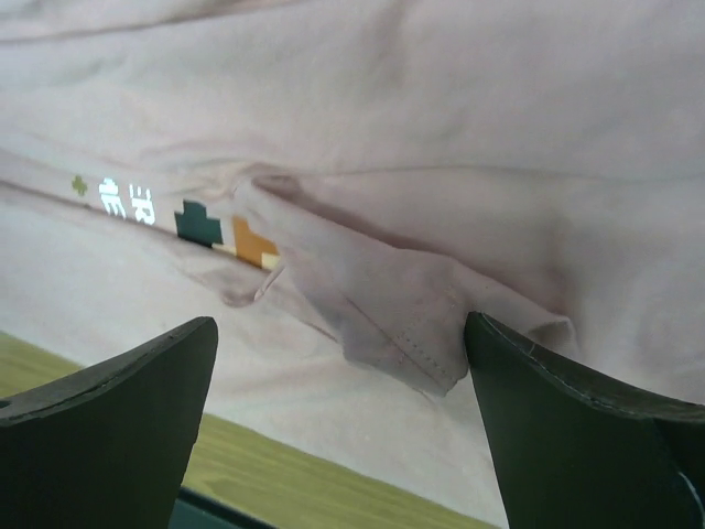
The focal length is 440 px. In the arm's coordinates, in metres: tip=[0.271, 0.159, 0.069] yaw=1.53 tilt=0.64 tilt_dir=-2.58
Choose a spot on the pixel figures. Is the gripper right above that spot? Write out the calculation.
Pixel figures: at (210, 226)
Spot straight below the gripper: (345, 317)
Gap right in the picture ≈ -0.085 m
Gap up in the picture ≈ 0.017 m
Picture right, in the arm's axes = (cos(yaw), sin(yaw)) = (cos(1.53), sin(1.53)) = (0.041, 0.999)
Picture up, in the arm's axes = (-sin(yaw), cos(yaw)) = (-0.999, 0.041)
Move = gap right × picture right + gap up × picture up = -0.085 × (0.041, 0.999) + 0.017 × (-0.999, 0.041) = (-0.020, -0.084) m
Target = tip + move = (0.271, 0.159) + (-0.020, -0.084) = (0.251, 0.075) m
Length of the move = √((-0.020)² + (-0.084)²) = 0.086 m
Lined up (within 0.02 m)? 0.086 ≥ 0.02, so no
